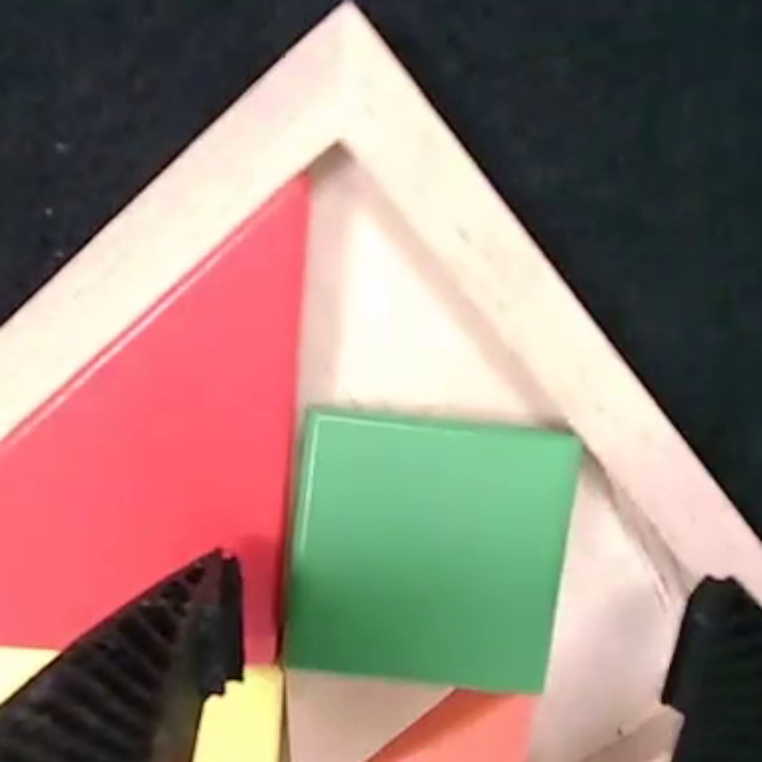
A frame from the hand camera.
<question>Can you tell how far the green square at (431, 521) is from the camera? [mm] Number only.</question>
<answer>120</answer>
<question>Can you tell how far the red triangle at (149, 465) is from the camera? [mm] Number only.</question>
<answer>121</answer>
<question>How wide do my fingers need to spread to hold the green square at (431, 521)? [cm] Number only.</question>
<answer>3.6</answer>
